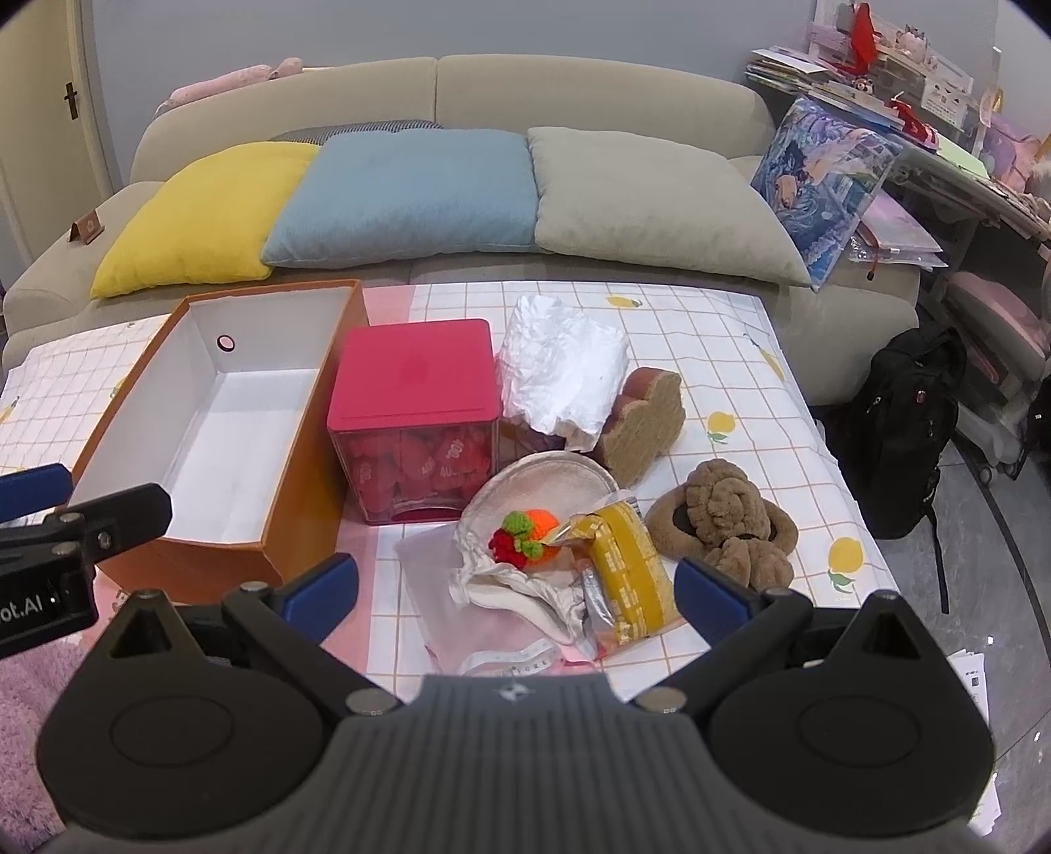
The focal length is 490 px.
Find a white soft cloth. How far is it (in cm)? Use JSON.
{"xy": [563, 362], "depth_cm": 40.1}
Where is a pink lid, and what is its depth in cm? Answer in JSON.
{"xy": [402, 375], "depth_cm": 35.1}
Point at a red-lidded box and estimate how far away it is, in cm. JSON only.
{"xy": [414, 410], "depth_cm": 32.8}
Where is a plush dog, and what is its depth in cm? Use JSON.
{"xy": [716, 520], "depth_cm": 36.4}
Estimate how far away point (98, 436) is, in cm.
30.6
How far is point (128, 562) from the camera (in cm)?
28.0
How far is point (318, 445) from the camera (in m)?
0.348
